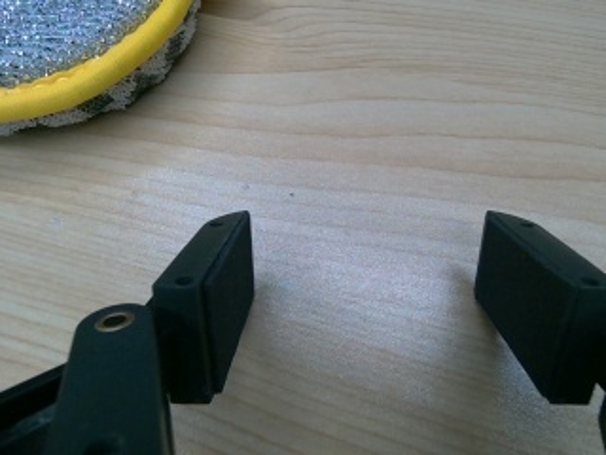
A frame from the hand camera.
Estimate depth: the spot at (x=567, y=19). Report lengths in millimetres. Looks like 159 millimetres.
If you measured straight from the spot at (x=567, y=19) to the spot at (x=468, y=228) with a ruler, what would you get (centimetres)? Looks like 11.1 centimetres.
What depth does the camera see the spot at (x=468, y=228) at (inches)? The camera is 4.7 inches from the spot at (x=468, y=228).
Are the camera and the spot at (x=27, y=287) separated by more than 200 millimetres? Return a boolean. False
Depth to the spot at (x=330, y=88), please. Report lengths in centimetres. 14.7 centimetres from the camera.
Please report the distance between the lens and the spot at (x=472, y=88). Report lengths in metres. Its depth is about 0.144 metres.
